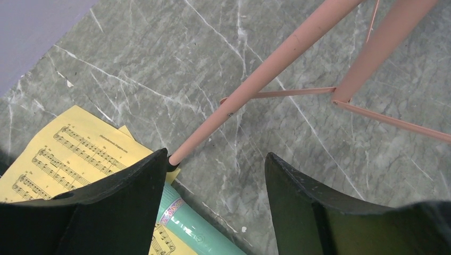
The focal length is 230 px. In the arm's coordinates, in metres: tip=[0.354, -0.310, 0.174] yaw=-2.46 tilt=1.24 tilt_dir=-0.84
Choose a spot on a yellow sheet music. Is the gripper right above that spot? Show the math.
Yellow sheet music: pixel (78, 151)
Spot straight below the gripper: (238, 183)
Offset right in the picture ≈ -0.222 m
Offset up in the picture ≈ 0.044 m
Picture right, in the arm's axes = (cos(yaw), sin(yaw)) = (cos(-2.46), sin(-2.46)) = (-0.777, -0.630)
Picture up, in the arm's axes = (-sin(yaw), cos(yaw)) = (0.630, -0.777)
Move = offset right × picture right + offset up × picture up = -0.222 × (-0.777, -0.630) + 0.044 × (0.630, -0.777) = (0.200, 0.106) m
New position = tip + move = (0.354, -0.310) + (0.200, 0.106) = (0.554, -0.204) m
Distance to move = √(0.200² + 0.106²) = 0.226 m
Lined up (within 0.02 m)? 0.226 ≥ 0.02, so no
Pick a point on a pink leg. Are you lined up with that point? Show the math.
Pink leg: pixel (268, 67)
Spot straight below the gripper: (238, 183)
Offset right in the picture ≈ 0.037 m
Offset up in the picture ≈ 0.055 m
Picture right, in the arm's axes = (cos(yaw), sin(yaw)) = (cos(-2.46), sin(-2.46)) = (-0.777, -0.630)
Picture up, in the arm's axes = (-sin(yaw), cos(yaw)) = (0.630, -0.777)
Move = offset right × picture right + offset up × picture up = 0.037 × (-0.777, -0.630) + 0.055 × (0.630, -0.777) = (0.006, -0.066) m
New position = tip + move = (0.354, -0.310) + (0.006, -0.066) = (0.360, -0.376) m
Distance to move = √(0.006² + (-0.066)²) = 0.066 m
Lined up (within 0.02 m)? 0.066 ≥ 0.02, so no
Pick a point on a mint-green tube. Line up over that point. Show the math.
Mint-green tube: pixel (177, 217)
Spot straight below the gripper: (238, 183)
Offset right in the picture ≈ -0.065 m
Offset up in the picture ≈ -0.040 m
Picture right, in the arm's axes = (cos(yaw), sin(yaw)) = (cos(-2.46), sin(-2.46)) = (-0.777, -0.630)
Picture up, in the arm's axes = (-sin(yaw), cos(yaw)) = (0.630, -0.777)
Move = offset right × picture right + offset up × picture up = -0.065 × (-0.777, -0.630) + (-0.040) × (0.630, -0.777) = (0.025, 0.072) m
New position = tip + move = (0.354, -0.310) + (0.025, 0.072) = (0.379, -0.238) m
Distance to move = √(0.025² + 0.072²) = 0.076 m
Lined up before the move (within 0.02 m)? 0.076 ≥ 0.02, so no
